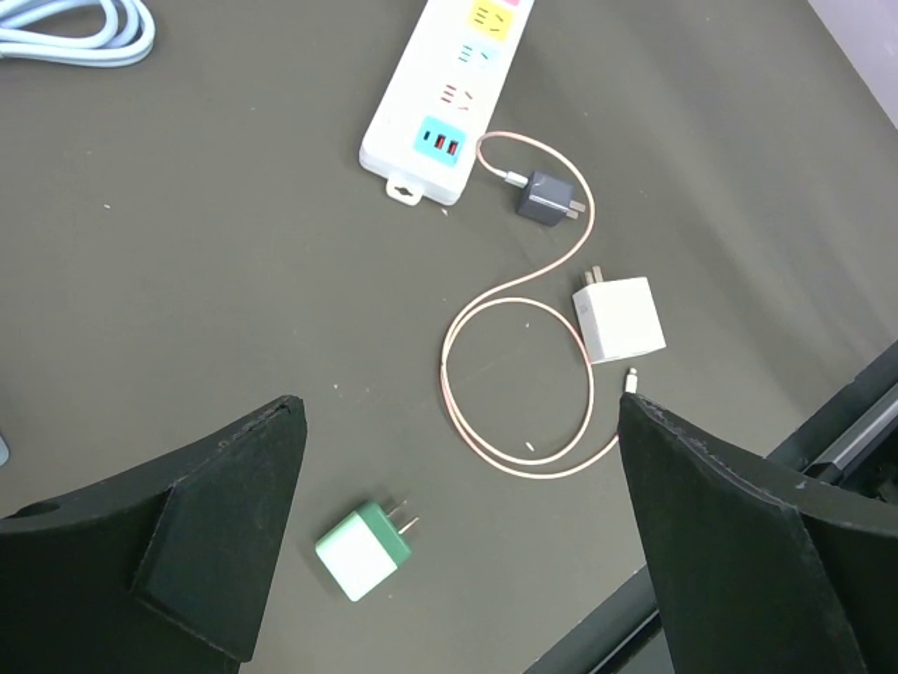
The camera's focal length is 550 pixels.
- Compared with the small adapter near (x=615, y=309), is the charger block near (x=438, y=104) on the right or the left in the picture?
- Left.
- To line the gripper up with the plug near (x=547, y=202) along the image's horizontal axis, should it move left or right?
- Right.
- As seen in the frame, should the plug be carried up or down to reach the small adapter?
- Down.
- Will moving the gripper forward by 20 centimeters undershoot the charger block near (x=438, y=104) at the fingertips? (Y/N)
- Y.
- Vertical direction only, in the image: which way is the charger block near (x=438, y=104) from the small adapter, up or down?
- Up.
